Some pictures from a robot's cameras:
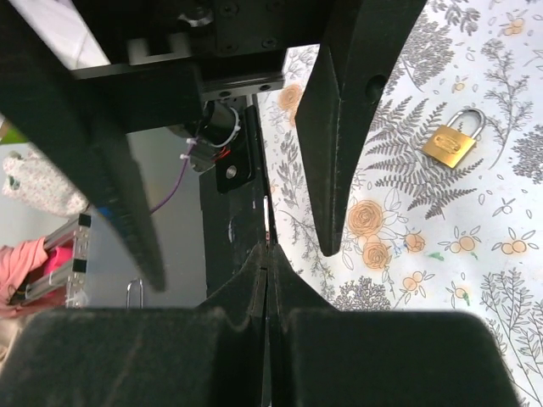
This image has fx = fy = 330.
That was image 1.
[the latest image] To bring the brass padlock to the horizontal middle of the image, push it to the left.
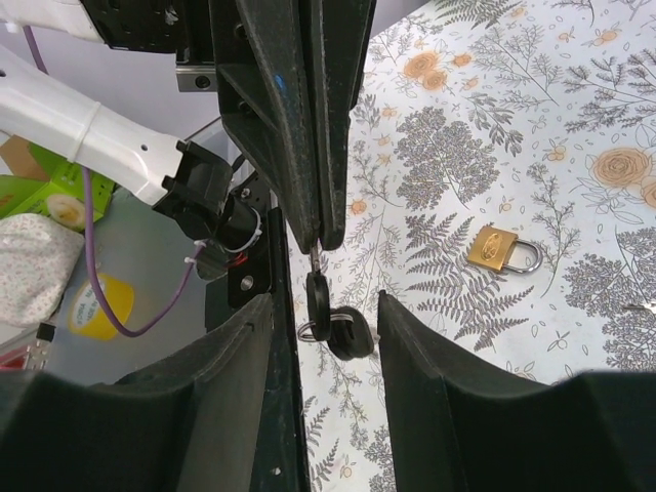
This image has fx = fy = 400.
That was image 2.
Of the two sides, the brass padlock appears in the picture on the right.
